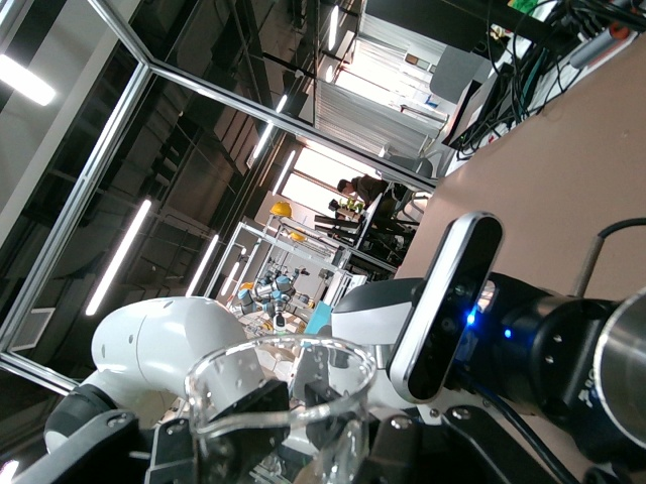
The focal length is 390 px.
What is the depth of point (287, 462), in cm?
10.5
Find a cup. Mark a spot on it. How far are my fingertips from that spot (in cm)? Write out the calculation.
Where the fingertips would meet: at (299, 385), depth ≈ 16.4 cm
Cup: at (279, 402), depth ≈ 12.6 cm
Forward = object depth - fingertip depth = 12.6 - 16.4 = -3.8 cm
Right of the fingertips ≈ -0.4 cm
Down from the fingertips ≈ -0.8 cm
Straight-line distance = √(forward² + right² + down²) = √((-3.8)² + (-0.4)² + (-0.8)²) = 3.9 cm
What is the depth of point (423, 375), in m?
0.186
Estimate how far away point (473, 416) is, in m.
0.101
